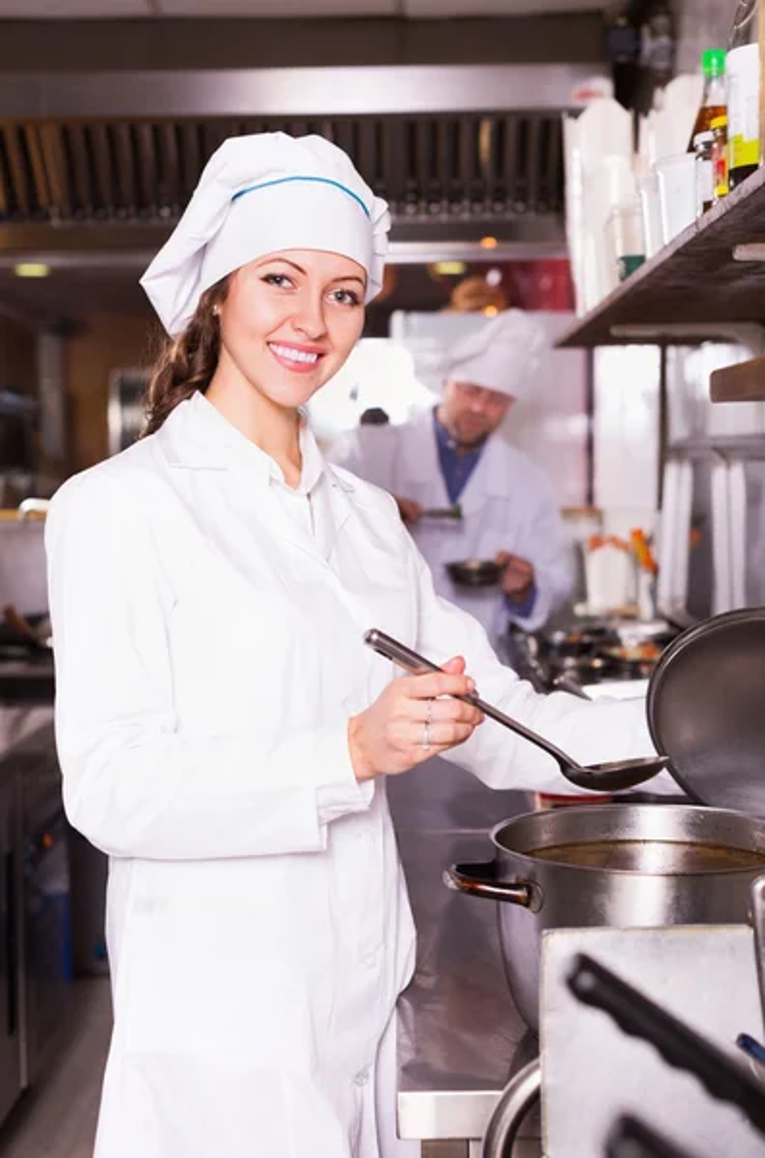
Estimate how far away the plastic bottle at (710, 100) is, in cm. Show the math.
Endpoints: (709, 48), (694, 151)
Actual span ≈ 12.7 cm
Span in pixels = √((709 − 694)² + (151 − 48)²) = 104 px
Focal length ≈ 1430 px
Depth = focal length × actual span ÷ span in pixels = 1430 × 12.7 ÷ 104 = 174.6 cm
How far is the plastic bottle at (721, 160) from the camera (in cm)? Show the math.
Endpoints: (719, 115), (721, 198)
Actual span ≈ 8.8 cm
Span in pixels = √((721 − 719)² + (198 − 115)²) = 83 px
Depth = focal length × actual span ÷ span in pixels = 1430 × 8.8 ÷ 83 = 151.6 cm
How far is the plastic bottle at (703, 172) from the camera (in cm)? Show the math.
Endpoints: (702, 131), (702, 215)
Actual span ≈ 9.8 cm
Span in pixels = 215 − 131 = 84 px
Depth = focal length × actual span ÷ span in pixels = 1430 × 9.8 ÷ 84 = 166.8 cm
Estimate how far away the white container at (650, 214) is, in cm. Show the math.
Endpoints: (647, 171), (655, 253)
Actual span ≈ 11.4 cm
Span in pixels = √((655 − 647)² + (253 − 171)²) = 82 px
Depth = focal length × actual span ÷ span in pixels = 1430 × 11.4 ÷ 82 = 198.8 cm
